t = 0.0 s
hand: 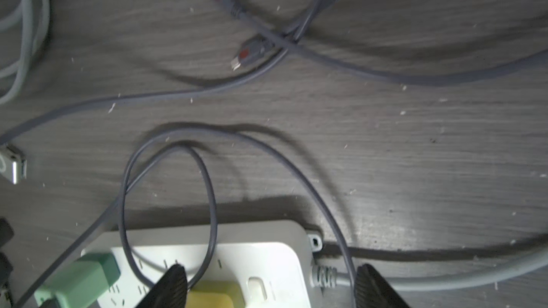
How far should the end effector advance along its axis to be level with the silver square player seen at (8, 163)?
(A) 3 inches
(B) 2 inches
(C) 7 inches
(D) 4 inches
C
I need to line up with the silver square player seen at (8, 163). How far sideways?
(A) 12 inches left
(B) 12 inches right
A
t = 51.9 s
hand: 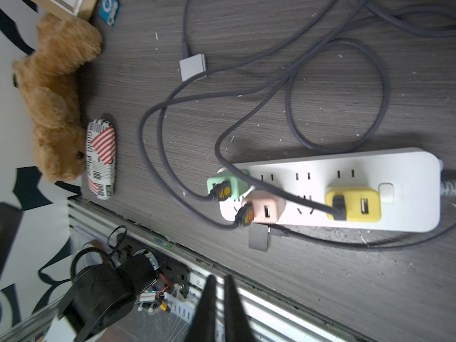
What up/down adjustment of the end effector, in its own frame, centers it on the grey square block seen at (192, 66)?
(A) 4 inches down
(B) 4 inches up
B
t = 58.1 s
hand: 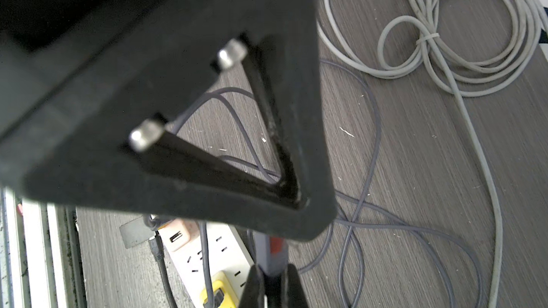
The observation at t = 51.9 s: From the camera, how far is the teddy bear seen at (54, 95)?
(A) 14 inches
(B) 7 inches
A
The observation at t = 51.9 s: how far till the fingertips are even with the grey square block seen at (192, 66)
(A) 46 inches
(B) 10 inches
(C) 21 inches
B
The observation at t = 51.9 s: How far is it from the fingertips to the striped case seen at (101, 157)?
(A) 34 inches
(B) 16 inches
B
